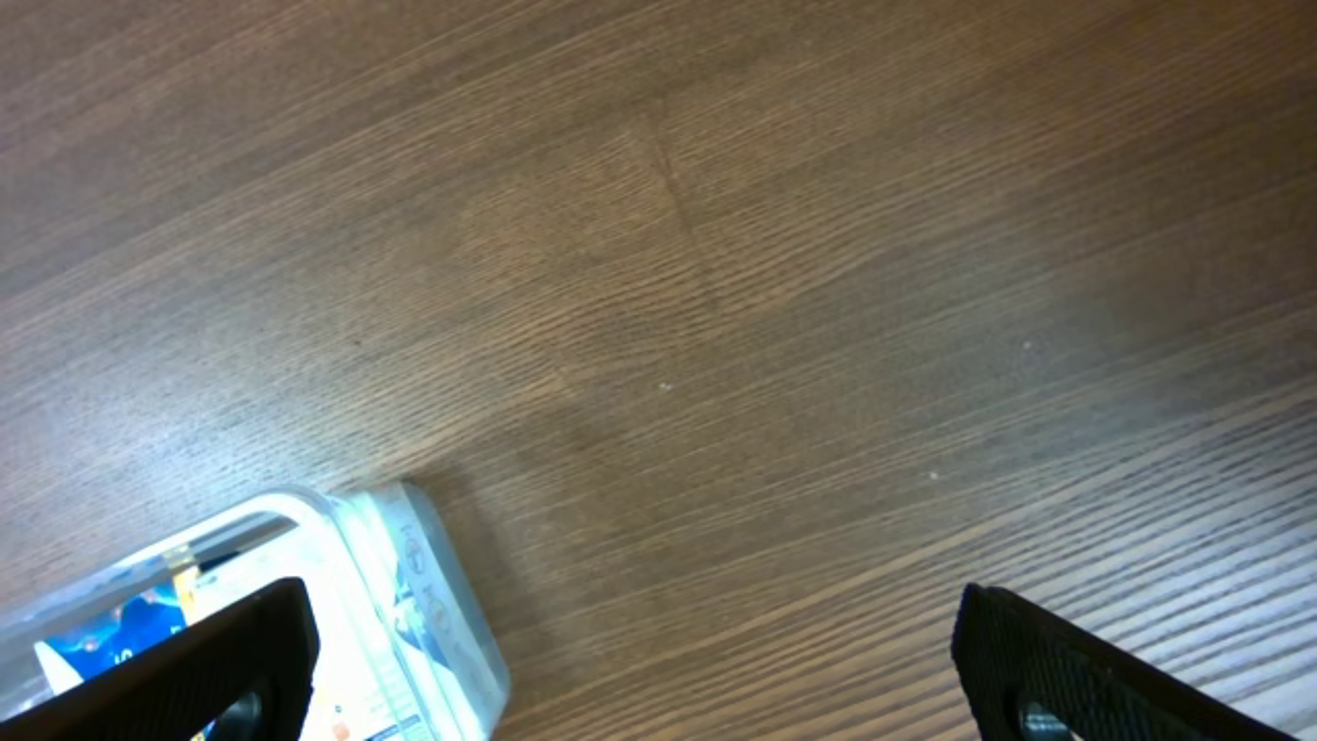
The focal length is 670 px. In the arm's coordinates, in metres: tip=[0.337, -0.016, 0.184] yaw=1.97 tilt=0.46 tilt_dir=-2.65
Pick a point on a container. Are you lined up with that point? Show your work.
Container: pixel (408, 678)
Spot straight below the gripper: (674, 462)
Error right in the picture ≈ -0.099 m
Error up in the picture ≈ -0.077 m
Picture right, in the arm's axes = (cos(yaw), sin(yaw)) = (cos(1.97), sin(1.97)) = (-0.389, 0.921)
Picture up, in the arm's axes = (-sin(yaw), cos(yaw)) = (-0.921, -0.389)
Move = error right × picture right + error up × picture up = -0.099 × (-0.389, 0.921) + (-0.077) × (-0.921, -0.389) = (0.109, -0.061) m
Target = tip + move = (0.337, -0.016) + (0.109, -0.061) = (0.446, -0.077) m
Length of the move = √(0.109² + (-0.061)²) = 0.125 m
Lined up (within 0.02 m)? 0.125 ≥ 0.02, so no
